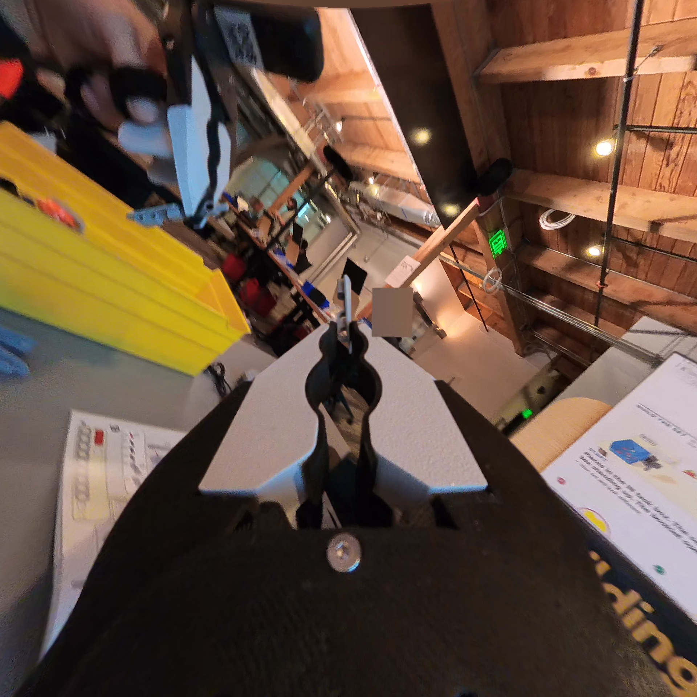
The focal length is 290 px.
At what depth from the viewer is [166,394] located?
13.27 inches

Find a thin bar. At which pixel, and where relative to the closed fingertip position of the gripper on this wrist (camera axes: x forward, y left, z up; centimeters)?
(347, 301), offset (-0.7, -0.1, 1.0)

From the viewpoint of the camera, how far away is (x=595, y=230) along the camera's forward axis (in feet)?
10.856

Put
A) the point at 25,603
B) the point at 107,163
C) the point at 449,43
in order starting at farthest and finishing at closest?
1. the point at 449,43
2. the point at 107,163
3. the point at 25,603

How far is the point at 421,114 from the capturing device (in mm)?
2625

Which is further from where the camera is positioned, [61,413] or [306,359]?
[61,413]

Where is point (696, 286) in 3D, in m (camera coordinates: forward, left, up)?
(2.935, -3.493, 0.621)

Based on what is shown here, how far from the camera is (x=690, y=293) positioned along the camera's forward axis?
3041 millimetres

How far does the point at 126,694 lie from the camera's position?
1.45 inches

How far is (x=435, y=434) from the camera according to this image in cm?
7.7

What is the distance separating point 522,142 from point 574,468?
401.4 cm

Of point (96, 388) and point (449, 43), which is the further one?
point (449, 43)

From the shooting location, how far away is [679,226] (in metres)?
2.317

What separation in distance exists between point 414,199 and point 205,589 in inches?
207.36

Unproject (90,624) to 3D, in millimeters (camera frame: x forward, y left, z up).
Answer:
(45, 40, -43)

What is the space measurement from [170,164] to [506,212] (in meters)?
4.554

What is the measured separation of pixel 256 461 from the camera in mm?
70

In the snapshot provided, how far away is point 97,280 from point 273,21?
265 millimetres
